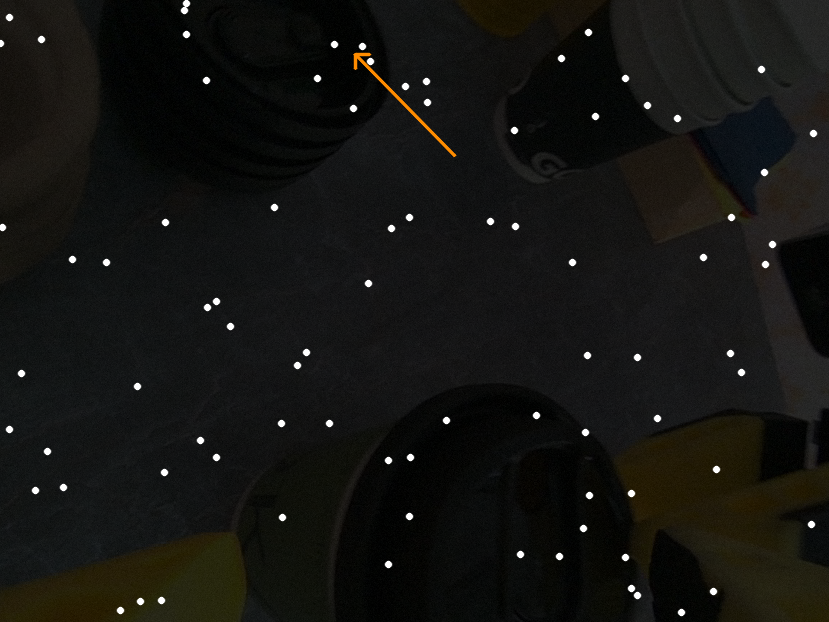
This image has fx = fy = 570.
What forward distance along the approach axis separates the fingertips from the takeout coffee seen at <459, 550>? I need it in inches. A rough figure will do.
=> 1 inch.
